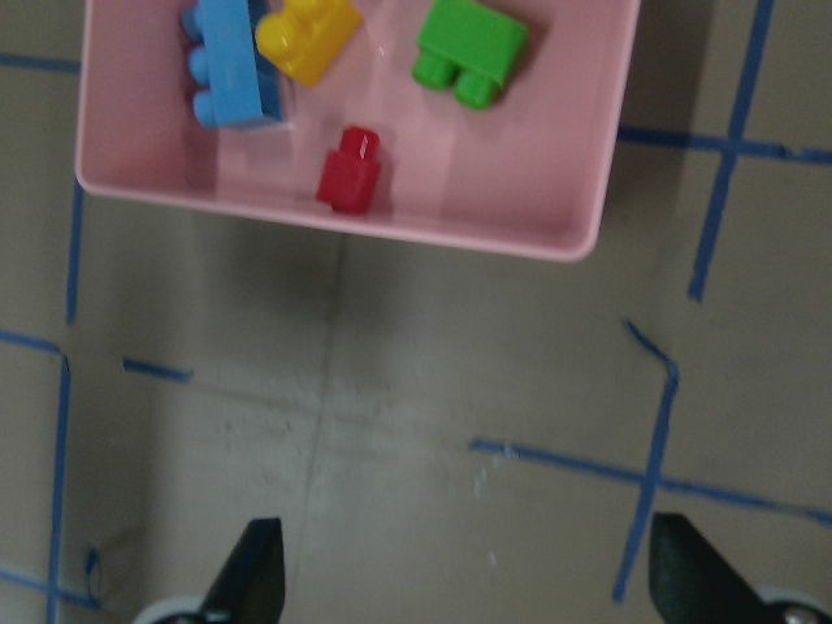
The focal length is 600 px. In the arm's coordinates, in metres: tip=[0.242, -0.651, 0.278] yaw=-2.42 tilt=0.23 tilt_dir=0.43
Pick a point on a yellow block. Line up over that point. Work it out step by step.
Yellow block: at (302, 38)
Going straight down, the gripper lands at: (524, 371)
Gap right in the image: about -0.134 m
Gap up in the image: about 0.227 m
Image right, in the arm's axes = (cos(yaw), sin(yaw)) = (cos(-2.42), sin(-2.42)) = (-0.751, -0.661)
Image up, in the arm's axes = (-sin(yaw), cos(yaw)) = (0.661, -0.751)
Move = gap right * image right + gap up * image up = -0.134 * (-0.751, -0.661) + 0.227 * (0.661, -0.751) = (0.251, -0.082) m
Target = tip + move = (0.242, -0.651) + (0.251, -0.082) = (0.493, -0.733) m
Length of the move = sqrt(0.251^2 + (-0.082)^2) = 0.264 m
Lined up already (within 0.02 m)? 0.264 >= 0.02, so no
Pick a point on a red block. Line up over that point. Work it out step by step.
Red block: at (351, 169)
Going straight down, the gripper lands at: (524, 371)
Gap right in the image: about -0.114 m
Gap up in the image: about 0.147 m
Image right, in the arm's axes = (cos(yaw), sin(yaw)) = (cos(-2.42), sin(-2.42)) = (-0.751, -0.661)
Image up, in the arm's axes = (-sin(yaw), cos(yaw)) = (0.661, -0.751)
Move = gap right * image right + gap up * image up = -0.114 * (-0.751, -0.661) + 0.147 * (0.661, -0.751) = (0.183, -0.035) m
Target = tip + move = (0.242, -0.651) + (0.183, -0.035) = (0.425, -0.686) m
Length of the move = sqrt(0.183^2 + (-0.035)^2) = 0.186 m
Lined up already (within 0.02 m)? 0.186 >= 0.02, so no
